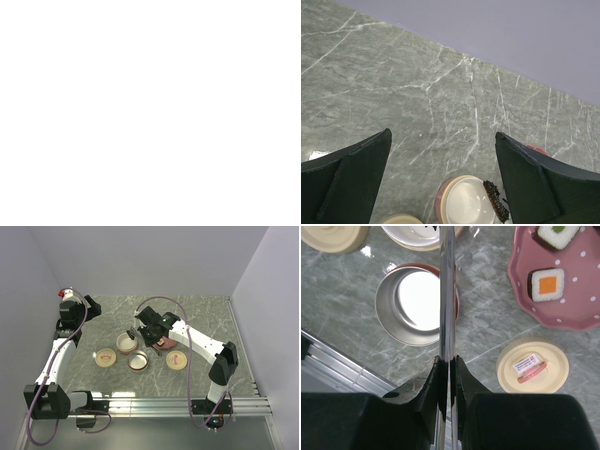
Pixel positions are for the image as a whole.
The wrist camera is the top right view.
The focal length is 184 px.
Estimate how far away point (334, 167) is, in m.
0.078
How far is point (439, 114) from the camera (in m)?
0.445
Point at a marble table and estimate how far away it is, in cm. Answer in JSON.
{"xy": [418, 84], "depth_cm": 44.7}
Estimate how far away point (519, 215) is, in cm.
9.9
